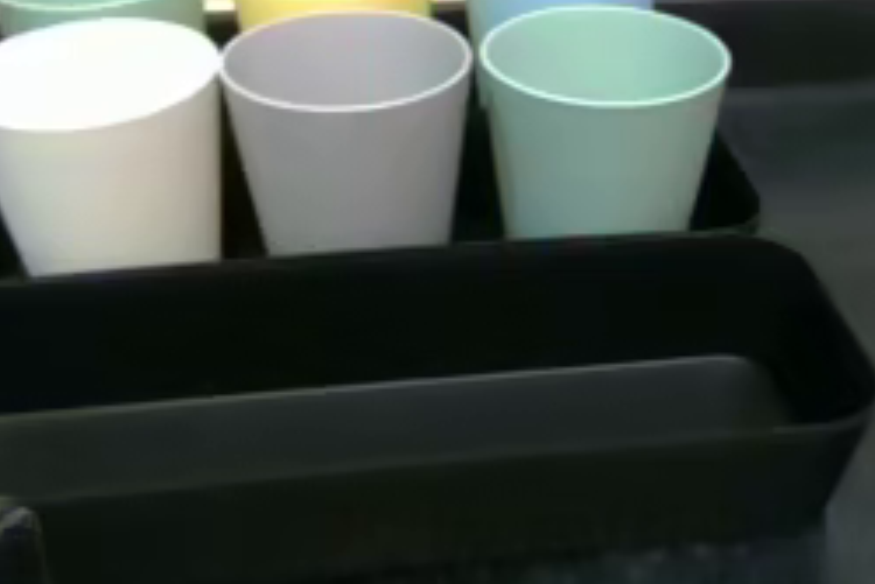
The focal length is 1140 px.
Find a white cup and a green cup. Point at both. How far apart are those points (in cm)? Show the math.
White cup: pixel (134, 187), depth ≈ 33.9 cm
Green cup: pixel (607, 71), depth ≈ 41.4 cm
Gap across the image ≈ 15.4 cm
Depth gap = 41.4 − 33.9 = 7.5 cm
Straight-line distance = √(gap across the image² + depth gap²) = √(15.4² + 7.5²) = 17.1 cm
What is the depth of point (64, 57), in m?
0.372
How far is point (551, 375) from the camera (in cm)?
36.1
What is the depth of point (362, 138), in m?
0.344
